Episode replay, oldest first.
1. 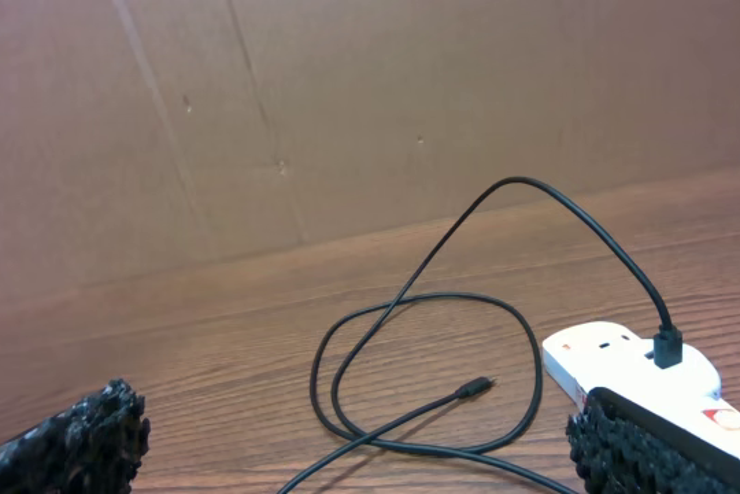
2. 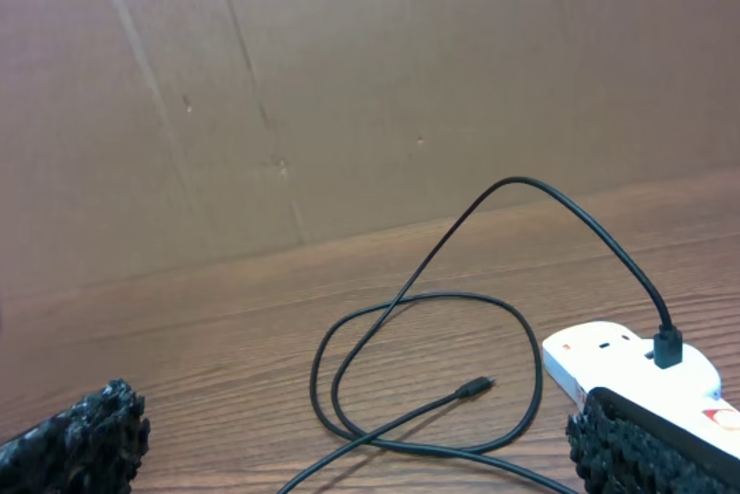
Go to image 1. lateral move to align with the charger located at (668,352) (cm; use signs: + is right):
16
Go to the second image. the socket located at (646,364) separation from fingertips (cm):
22
